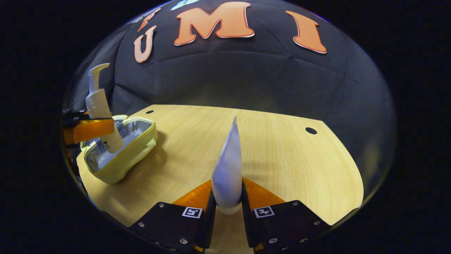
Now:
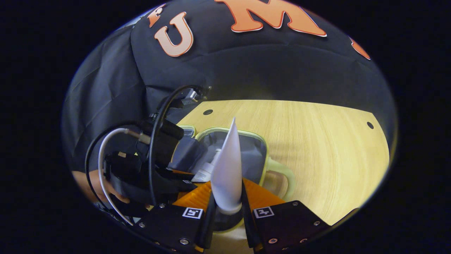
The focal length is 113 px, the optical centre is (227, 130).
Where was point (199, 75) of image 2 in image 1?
[150, 80]
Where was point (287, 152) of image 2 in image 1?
[179, 142]
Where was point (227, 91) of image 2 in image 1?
[167, 95]
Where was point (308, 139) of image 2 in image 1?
[207, 134]
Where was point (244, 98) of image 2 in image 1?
[179, 102]
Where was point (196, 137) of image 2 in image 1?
[123, 122]
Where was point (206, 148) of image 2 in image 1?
[129, 132]
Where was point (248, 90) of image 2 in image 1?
[181, 94]
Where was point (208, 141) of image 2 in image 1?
[131, 127]
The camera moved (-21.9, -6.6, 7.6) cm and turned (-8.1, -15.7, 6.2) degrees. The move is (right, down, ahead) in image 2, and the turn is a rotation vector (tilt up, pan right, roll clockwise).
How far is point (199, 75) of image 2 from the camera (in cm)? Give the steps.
Same point in image 1: (150, 80)
Lens distortion: too large to triangulate
Depth by eye ≈ 48.8 cm
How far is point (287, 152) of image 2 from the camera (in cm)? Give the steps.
Same point in image 1: (179, 142)
Lens distortion: too large to triangulate
Depth by eye ≈ 27.6 cm
